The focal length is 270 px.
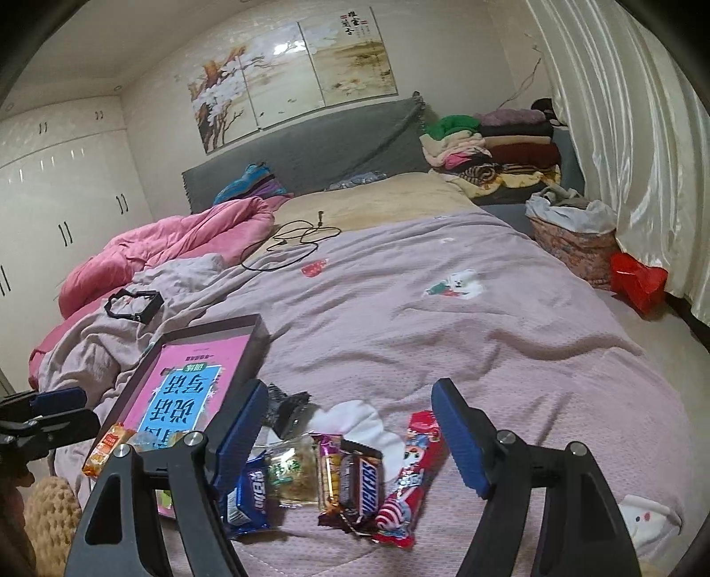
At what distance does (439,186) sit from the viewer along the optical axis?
41.67 inches

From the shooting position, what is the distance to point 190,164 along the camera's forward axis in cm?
203.9

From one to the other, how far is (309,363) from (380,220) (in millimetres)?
622

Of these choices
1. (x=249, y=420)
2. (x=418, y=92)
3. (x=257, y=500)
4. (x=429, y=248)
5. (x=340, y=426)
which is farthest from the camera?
(x=418, y=92)

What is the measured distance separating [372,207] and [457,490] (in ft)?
3.179

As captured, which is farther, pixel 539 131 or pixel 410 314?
pixel 539 131

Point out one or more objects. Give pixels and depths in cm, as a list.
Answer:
- red lollipop pack (410, 480): 15.8 cm
- tray (259, 330): 36.5 cm
- blue packet (248, 497): 15.7 cm

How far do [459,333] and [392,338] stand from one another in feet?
0.231

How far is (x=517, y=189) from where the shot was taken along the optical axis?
124.0 cm

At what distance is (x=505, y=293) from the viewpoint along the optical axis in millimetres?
316

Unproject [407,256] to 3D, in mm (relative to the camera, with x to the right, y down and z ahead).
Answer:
(101, -100, 488)

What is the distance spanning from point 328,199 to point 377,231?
0.890 metres

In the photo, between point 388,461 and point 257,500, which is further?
point 388,461

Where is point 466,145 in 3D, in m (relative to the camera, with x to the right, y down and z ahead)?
(0.678, -0.975, 1.295)

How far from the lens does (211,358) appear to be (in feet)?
1.199

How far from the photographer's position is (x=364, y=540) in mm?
138

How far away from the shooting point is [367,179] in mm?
1723

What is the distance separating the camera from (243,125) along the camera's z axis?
6.142 ft
